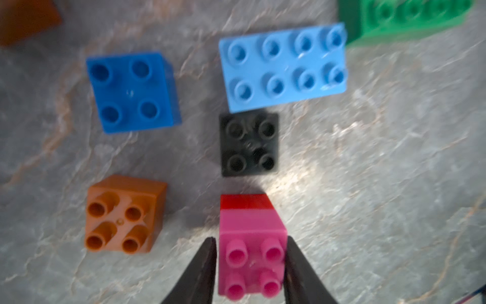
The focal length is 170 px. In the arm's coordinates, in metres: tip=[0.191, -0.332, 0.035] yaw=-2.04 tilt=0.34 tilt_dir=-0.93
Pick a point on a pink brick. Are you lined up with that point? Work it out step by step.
Pink brick: at (252, 252)
Going straight down, the gripper lands at: (245, 246)
Gap right in the image: about 0.000 m
Gap up in the image: about 0.008 m (measured parallel to the ground, though from here the point appears below the landing spot)
Image right, in the arm's axes = (cos(yaw), sin(yaw)) = (cos(-2.04), sin(-2.04)) = (-0.452, -0.892)
Image up, in the arm's axes = (-sin(yaw), cos(yaw)) = (0.892, -0.452)
Move = gap right * image right + gap up * image up = 0.000 * (-0.452, -0.892) + 0.008 * (0.892, -0.452) = (0.007, -0.004) m
Goal = tip + move = (0.191, -0.332) + (0.007, -0.004) = (0.198, -0.336) m
Length of the move = sqrt(0.007^2 + (-0.004)^2) = 0.008 m
Lined up (within 0.02 m)? 0.008 < 0.02, so yes
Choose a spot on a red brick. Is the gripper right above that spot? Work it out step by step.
Red brick: at (244, 202)
Going straight down, the gripper lands at: (245, 246)
Gap right in the image: about 0.002 m
Gap up in the image: about 0.019 m
Image right, in the arm's axes = (cos(yaw), sin(yaw)) = (cos(-2.04), sin(-2.04)) = (-0.452, -0.892)
Image up, in the arm's axes = (-sin(yaw), cos(yaw)) = (0.892, -0.452)
Move = gap right * image right + gap up * image up = 0.002 * (-0.452, -0.892) + 0.019 * (0.892, -0.452) = (0.016, -0.010) m
Goal = tip + move = (0.191, -0.332) + (0.016, -0.010) = (0.207, -0.342) m
Length of the move = sqrt(0.016^2 + (-0.010)^2) = 0.019 m
Lined up (within 0.02 m)? 0.019 < 0.02, so yes
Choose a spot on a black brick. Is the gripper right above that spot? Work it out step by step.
Black brick: at (250, 145)
Going straight down, the gripper lands at: (245, 246)
Gap right in the image: about 0.003 m
Gap up in the image: about 0.053 m
Image right, in the arm's axes = (cos(yaw), sin(yaw)) = (cos(-2.04), sin(-2.04)) = (-0.452, -0.892)
Image up, in the arm's axes = (-sin(yaw), cos(yaw)) = (0.892, -0.452)
Move = gap right * image right + gap up * image up = 0.003 * (-0.452, -0.892) + 0.053 * (0.892, -0.452) = (0.046, -0.027) m
Goal = tip + move = (0.191, -0.332) + (0.046, -0.027) = (0.237, -0.359) m
Length of the move = sqrt(0.046^2 + (-0.027)^2) = 0.053 m
Lined up (within 0.02 m)? 0.053 >= 0.02, so no
